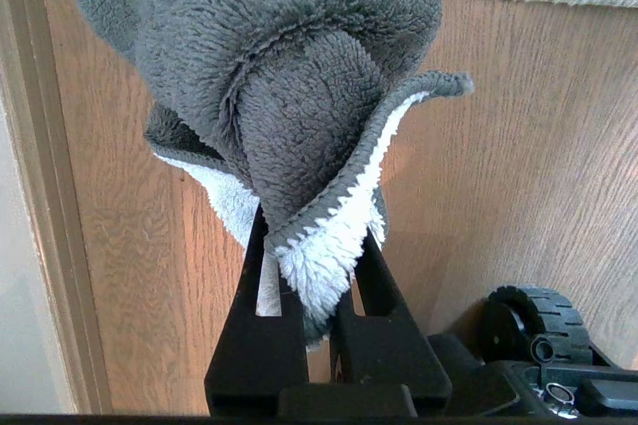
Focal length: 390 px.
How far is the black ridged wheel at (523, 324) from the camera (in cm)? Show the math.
True size ≈ 12.8 cm
Endpoints: (479, 323), (583, 326)
Apparent size = √((583 - 479)² + (326 - 323)²) = 104 px
Depth = focal length · true size / apparent size = 390 · 12.8 / 104 = 48.0 cm
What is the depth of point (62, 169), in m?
0.45
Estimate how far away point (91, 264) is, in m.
0.53
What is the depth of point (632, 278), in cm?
53.2
